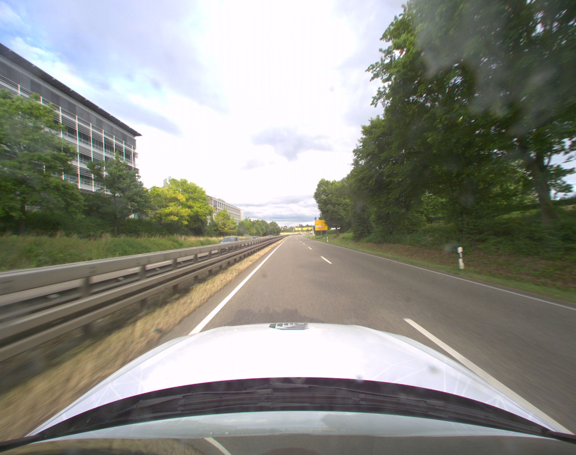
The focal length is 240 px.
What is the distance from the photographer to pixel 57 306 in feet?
9.61

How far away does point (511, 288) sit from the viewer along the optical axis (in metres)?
6.48

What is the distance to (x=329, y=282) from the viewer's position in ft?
24.5

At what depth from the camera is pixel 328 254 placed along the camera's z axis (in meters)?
17.6

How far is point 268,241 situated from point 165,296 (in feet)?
74.6

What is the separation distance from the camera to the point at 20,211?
2131cm

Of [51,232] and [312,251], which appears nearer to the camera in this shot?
[312,251]

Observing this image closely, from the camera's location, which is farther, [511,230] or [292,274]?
[511,230]

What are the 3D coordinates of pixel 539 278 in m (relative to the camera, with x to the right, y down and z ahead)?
(9.37, 1.89, 8.94)

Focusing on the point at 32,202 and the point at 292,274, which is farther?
the point at 32,202

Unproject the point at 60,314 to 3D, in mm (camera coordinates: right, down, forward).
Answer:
(-2542, 959, 2608)

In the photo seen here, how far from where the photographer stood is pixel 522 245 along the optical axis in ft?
35.3

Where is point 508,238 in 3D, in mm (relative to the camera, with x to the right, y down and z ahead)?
(11488, 571, 12542)

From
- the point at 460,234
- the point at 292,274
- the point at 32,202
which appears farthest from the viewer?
the point at 32,202

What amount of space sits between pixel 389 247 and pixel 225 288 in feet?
68.2

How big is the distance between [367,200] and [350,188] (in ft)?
8.34

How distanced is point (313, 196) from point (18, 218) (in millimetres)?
47028

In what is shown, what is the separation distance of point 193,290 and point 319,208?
50.2 metres

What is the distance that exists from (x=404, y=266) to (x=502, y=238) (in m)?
6.53

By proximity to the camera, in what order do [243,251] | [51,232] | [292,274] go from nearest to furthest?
[292,274] → [243,251] → [51,232]

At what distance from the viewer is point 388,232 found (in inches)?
1002

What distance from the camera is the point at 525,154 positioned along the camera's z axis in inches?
377

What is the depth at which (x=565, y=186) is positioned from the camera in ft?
33.8
